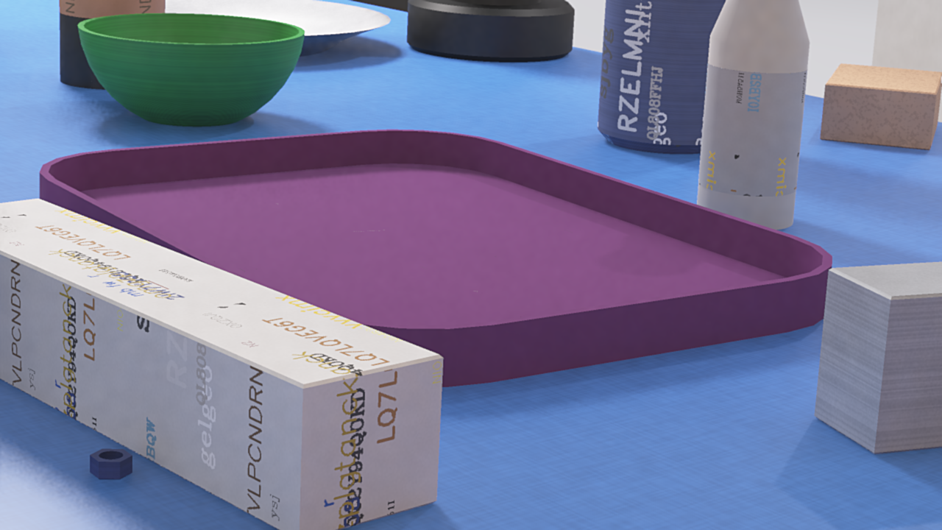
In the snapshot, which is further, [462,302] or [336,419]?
[462,302]

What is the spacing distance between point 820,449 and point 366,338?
0.469 ft

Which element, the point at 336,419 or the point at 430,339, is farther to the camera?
the point at 430,339

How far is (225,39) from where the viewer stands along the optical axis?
3.400ft

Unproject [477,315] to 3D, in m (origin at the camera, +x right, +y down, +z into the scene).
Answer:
(0.002, 0.017, 0.648)

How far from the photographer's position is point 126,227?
2.262 feet

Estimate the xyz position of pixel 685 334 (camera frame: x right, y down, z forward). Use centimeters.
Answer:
(7.2, 2.3, 62.9)

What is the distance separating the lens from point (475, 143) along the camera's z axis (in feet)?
2.885

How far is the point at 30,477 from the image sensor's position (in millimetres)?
492

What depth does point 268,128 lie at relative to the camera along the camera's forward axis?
976mm

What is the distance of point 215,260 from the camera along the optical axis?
0.703m

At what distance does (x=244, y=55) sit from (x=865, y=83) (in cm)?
33.5

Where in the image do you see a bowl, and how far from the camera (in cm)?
(190, 69), 93.3 cm

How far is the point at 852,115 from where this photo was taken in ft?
3.315

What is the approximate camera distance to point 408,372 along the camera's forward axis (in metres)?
0.471

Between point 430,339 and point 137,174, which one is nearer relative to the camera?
point 430,339

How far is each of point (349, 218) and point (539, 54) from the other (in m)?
0.489

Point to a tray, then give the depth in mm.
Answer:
(458, 244), 743 mm

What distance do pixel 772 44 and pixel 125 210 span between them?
0.908ft
